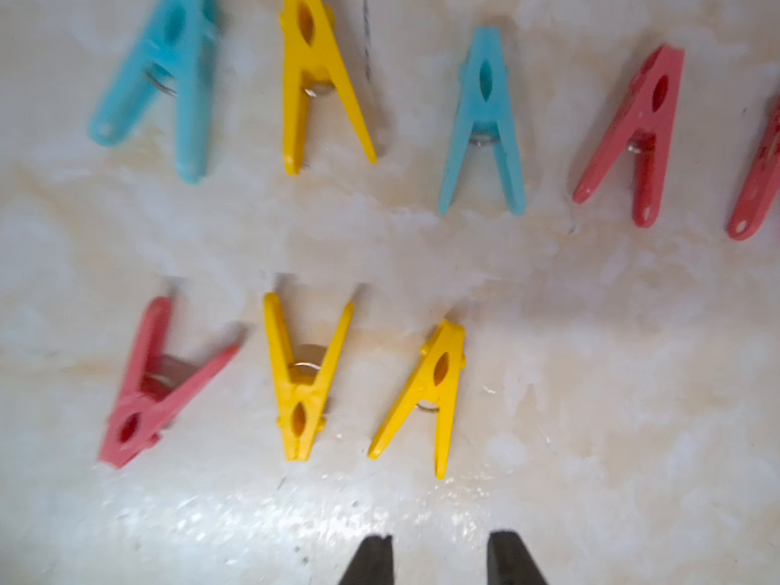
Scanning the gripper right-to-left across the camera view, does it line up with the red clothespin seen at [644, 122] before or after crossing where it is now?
Before.
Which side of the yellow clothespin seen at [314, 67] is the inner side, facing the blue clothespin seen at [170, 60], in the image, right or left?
Left.
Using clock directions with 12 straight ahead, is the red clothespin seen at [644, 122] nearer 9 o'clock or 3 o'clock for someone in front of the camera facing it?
9 o'clock.
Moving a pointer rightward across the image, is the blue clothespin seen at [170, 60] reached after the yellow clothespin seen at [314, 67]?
No.
